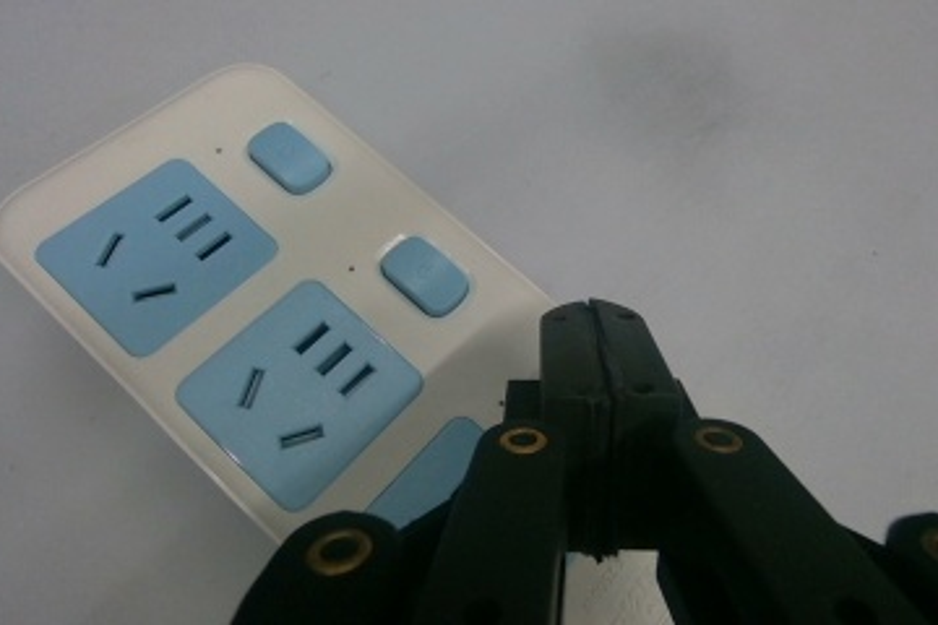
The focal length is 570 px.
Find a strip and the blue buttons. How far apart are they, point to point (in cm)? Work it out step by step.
Strip: pixel (261, 305), depth ~ 11.3 cm
Blue buttons: pixel (426, 274), depth ~ 12.1 cm
Difference across the image ~ 3.2 cm
Depth difference = 12.1 - 11.3 = 0.8 cm
Straight-line distance = sqrt(difference across the image**2 + depth difference**2) = sqrt(3.2**2 + 0.8**2) = 3.3 cm
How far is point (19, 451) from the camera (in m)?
0.124
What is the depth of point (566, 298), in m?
0.155
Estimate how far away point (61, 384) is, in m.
0.130
